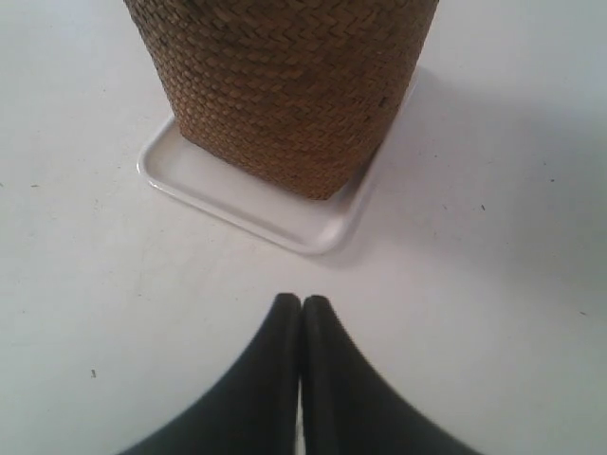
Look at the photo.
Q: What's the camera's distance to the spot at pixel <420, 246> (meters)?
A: ~0.380 m
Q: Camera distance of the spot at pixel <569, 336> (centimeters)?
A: ~34.4 cm
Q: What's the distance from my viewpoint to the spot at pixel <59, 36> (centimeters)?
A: ~50.7 cm
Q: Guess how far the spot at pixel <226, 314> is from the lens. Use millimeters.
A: ~346 mm
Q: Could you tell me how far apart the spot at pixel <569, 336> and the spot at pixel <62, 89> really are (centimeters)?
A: ~49.4 cm
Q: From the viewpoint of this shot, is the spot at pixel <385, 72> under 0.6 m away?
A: Yes
